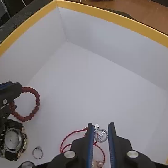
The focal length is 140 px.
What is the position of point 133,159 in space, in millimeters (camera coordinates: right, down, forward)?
(27, 43, 68)

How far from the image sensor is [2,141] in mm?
158

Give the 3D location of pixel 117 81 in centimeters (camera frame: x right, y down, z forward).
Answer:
(5.6, -0.5, 23.1)

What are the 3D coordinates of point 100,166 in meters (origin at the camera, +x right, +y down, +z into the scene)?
(0.021, 0.118, 0.172)

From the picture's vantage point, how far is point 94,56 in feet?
0.851

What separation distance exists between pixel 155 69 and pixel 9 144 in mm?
252

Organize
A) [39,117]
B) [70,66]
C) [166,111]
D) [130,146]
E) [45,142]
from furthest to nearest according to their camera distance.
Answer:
[70,66] > [39,117] > [45,142] > [166,111] > [130,146]

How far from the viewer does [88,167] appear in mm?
70

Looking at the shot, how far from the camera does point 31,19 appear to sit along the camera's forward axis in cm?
18.6

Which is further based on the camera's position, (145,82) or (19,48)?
(145,82)

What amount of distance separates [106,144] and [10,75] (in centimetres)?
18.5

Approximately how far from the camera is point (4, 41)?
6.58 inches

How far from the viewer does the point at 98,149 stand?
18.6 centimetres

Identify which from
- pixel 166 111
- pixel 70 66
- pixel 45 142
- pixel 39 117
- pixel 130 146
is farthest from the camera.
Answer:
pixel 70 66

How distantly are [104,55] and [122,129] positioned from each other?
13.3cm

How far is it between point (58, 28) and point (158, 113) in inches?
9.10

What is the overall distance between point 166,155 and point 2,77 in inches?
9.32

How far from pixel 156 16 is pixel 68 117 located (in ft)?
3.975

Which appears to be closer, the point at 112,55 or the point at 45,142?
the point at 45,142

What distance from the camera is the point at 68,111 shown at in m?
0.218

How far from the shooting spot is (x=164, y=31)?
0.907 m

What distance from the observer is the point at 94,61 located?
0.838 ft

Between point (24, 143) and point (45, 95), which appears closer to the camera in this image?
point (24, 143)
